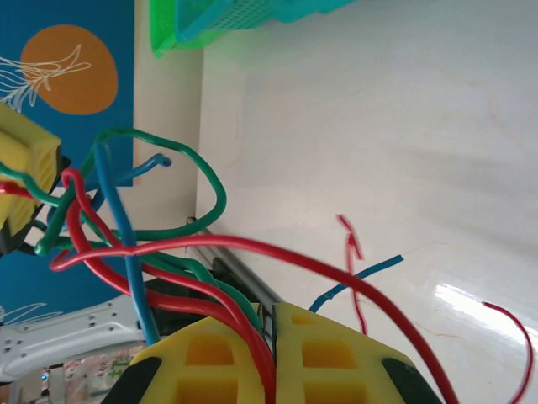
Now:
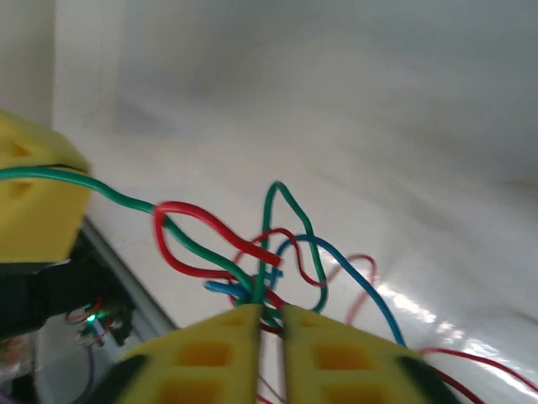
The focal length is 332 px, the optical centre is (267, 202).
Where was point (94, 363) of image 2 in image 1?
hidden
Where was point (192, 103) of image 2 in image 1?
[308, 141]
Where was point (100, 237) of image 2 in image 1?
[236, 260]
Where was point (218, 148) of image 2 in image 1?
[330, 169]
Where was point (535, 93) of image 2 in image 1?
out of view
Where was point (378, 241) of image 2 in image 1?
[459, 210]
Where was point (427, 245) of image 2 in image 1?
[496, 204]
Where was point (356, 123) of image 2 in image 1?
[431, 129]
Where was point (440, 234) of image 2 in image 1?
[504, 194]
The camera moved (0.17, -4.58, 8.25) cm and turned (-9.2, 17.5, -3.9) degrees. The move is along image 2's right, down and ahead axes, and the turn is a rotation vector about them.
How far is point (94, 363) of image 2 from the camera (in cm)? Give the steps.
In image 1: hidden, so can't triangulate
Depth by eye ≈ 48.7 cm
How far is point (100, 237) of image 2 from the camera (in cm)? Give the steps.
In image 1: (236, 260)
Lens distortion: small
Without the rotation = (236, 260) rotated by (9.2, -17.5, 3.9) degrees = (126, 202)
Shift in y = 202 - 237 = -35 px
Pixels from centre = 202 - 202 = 0 px
Depth = (focal length * move down - pixels from centre * move ahead) / shift = (332 * (-4.58) - 0 * 8.25) / (-35) = (-1520.56 - 0) / (-35) = -1520.56 / (-35) = 43.4 cm
